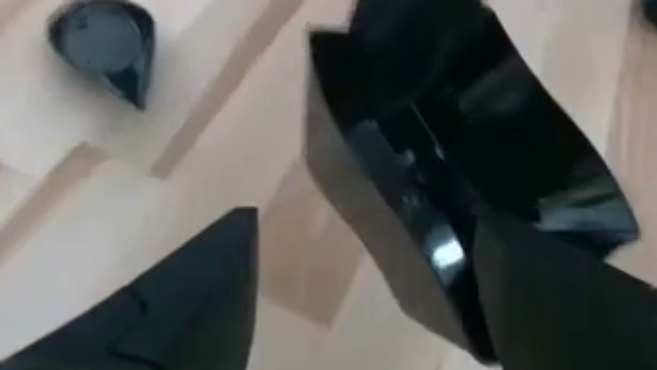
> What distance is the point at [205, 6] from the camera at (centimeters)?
about 33.4 centimetres
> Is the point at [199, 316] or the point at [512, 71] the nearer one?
the point at [199, 316]
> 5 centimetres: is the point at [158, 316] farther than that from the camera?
yes
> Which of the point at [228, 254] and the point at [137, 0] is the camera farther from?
the point at [137, 0]
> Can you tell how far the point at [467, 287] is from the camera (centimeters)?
about 13.1 centimetres
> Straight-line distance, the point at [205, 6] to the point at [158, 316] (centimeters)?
about 29.2 centimetres
